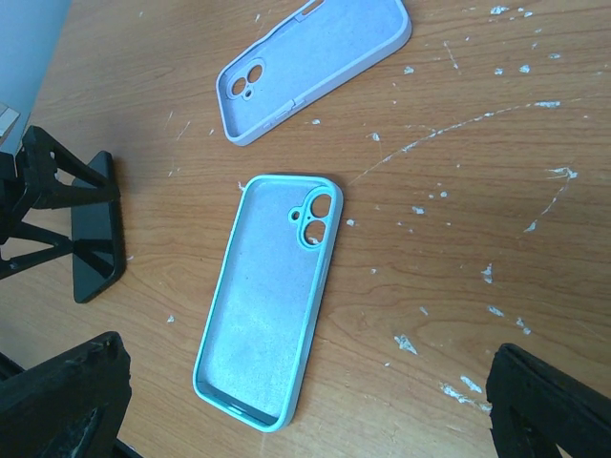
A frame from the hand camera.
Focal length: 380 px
The camera's distance to point 258,201 comes out to 262 mm.
The distance from the camera to point 142,152 is 361 mm.
In the real scene, point 142,152 and point 322,294 are separated by 246 mm, point to point.
The distance from the camera to point 80,92 exceeds that to point 52,397 by 403 mm.
